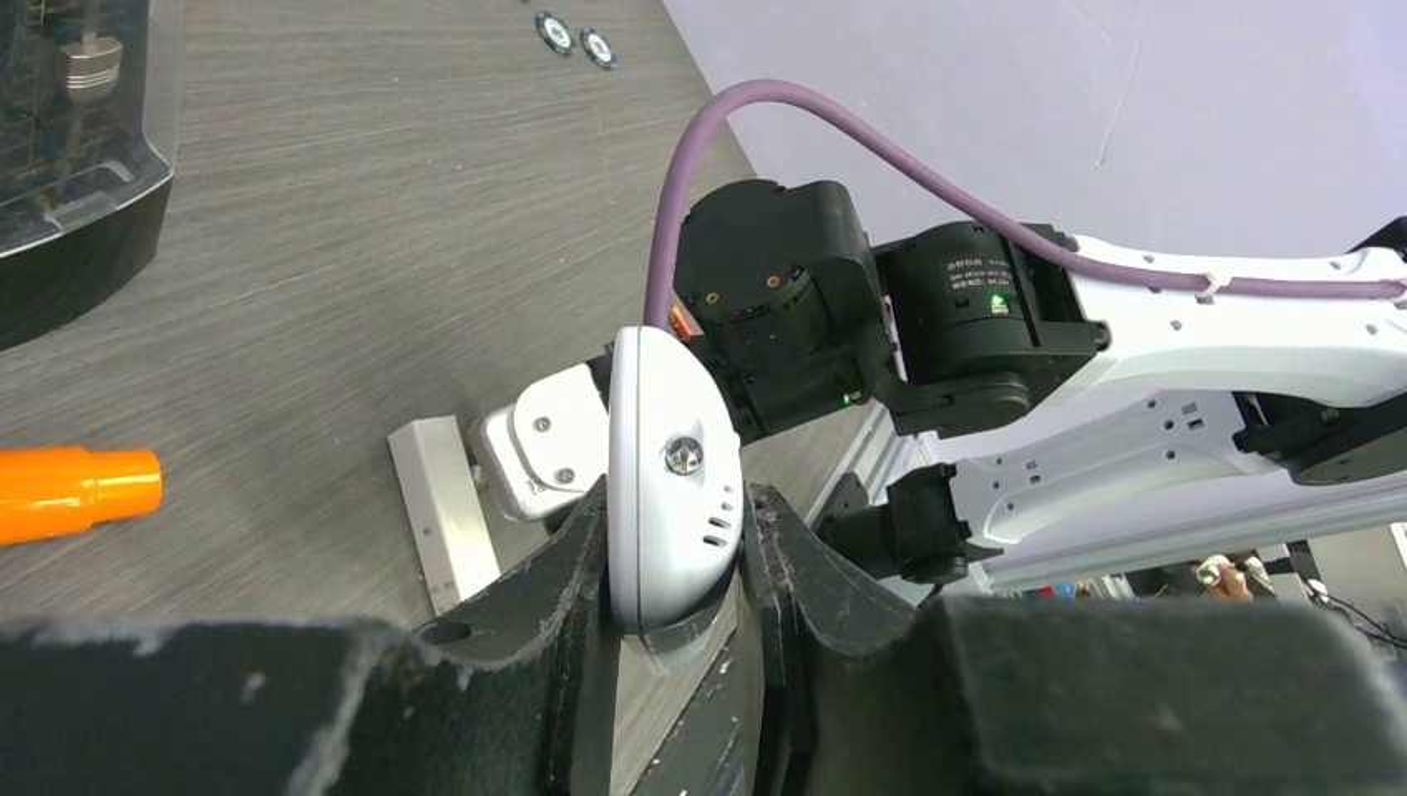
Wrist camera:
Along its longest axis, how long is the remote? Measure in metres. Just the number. 0.040
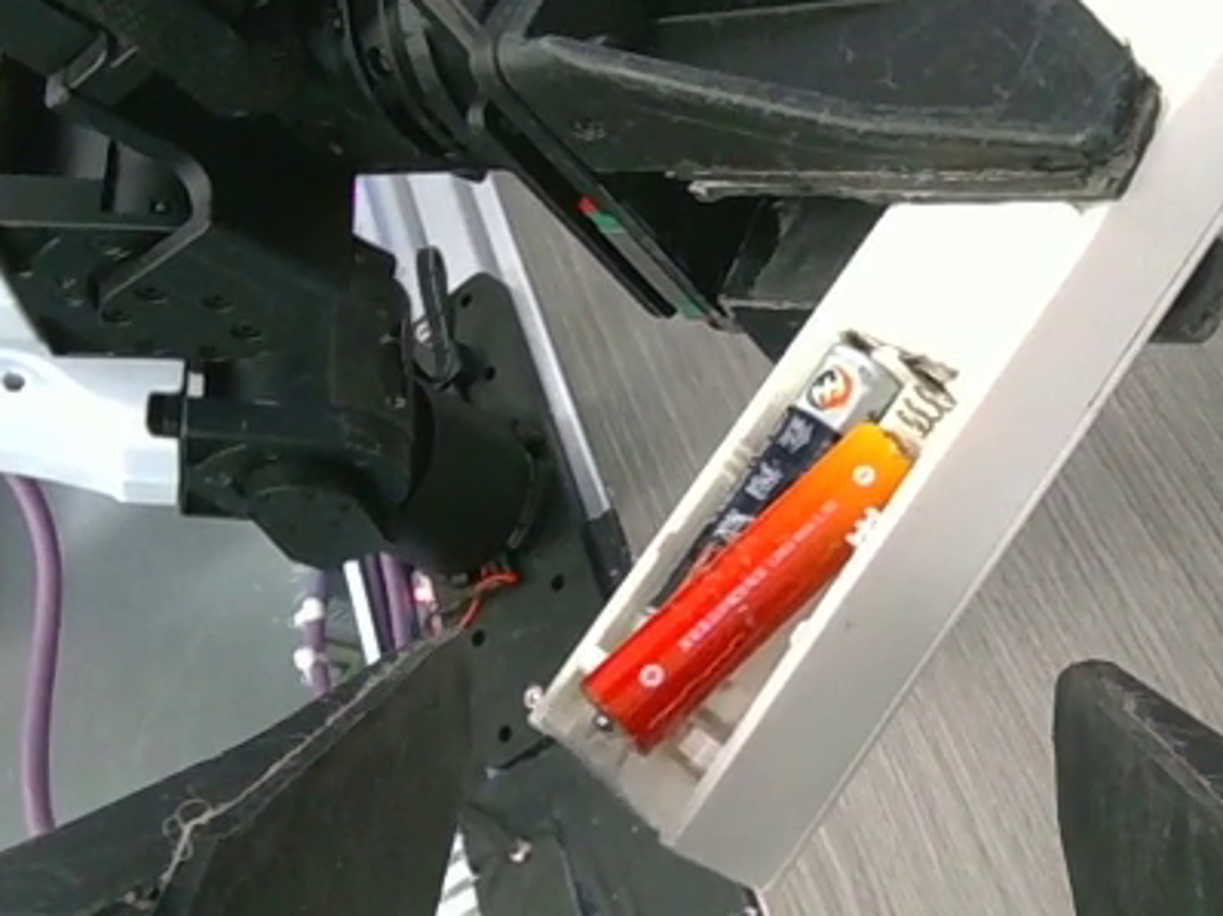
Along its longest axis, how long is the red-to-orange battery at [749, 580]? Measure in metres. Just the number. 0.042
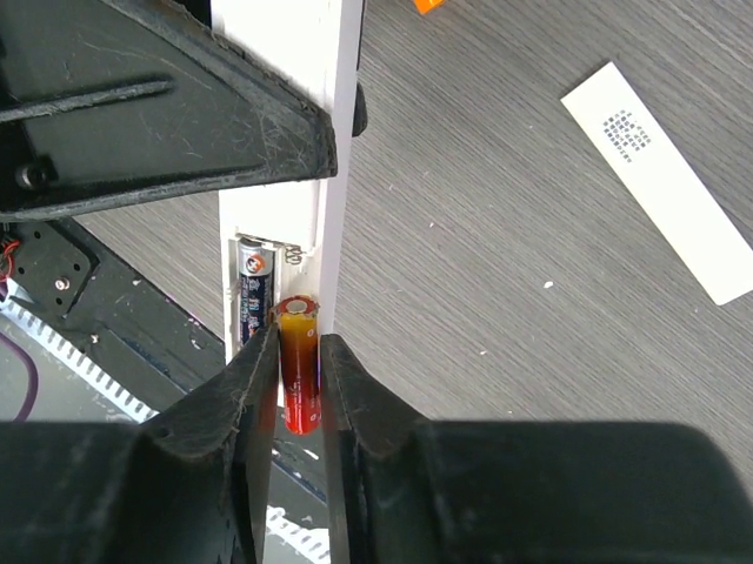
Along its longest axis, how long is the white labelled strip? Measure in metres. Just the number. 0.151
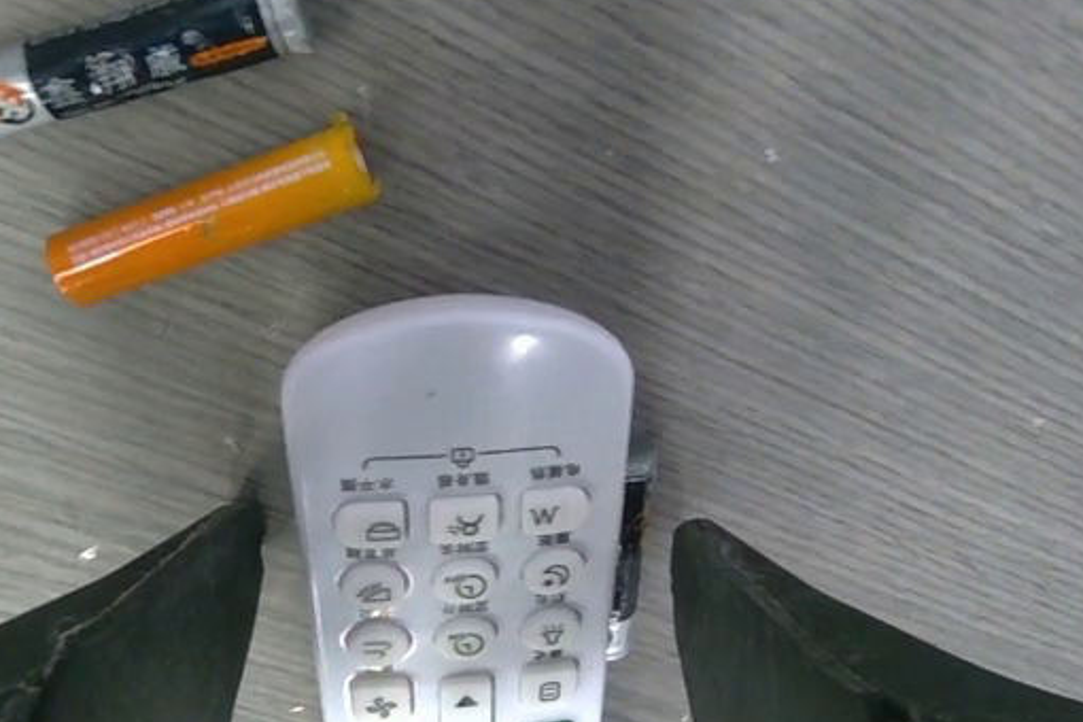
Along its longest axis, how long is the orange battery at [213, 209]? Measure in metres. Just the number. 0.043
